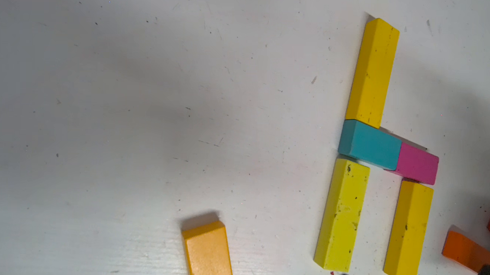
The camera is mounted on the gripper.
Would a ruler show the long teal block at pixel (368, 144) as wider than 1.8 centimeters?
yes
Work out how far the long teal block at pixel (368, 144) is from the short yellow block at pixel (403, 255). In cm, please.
11.2 centimeters
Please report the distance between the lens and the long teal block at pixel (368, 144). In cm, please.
21.9 centimeters
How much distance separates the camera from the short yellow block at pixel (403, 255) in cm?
24.0 centimeters
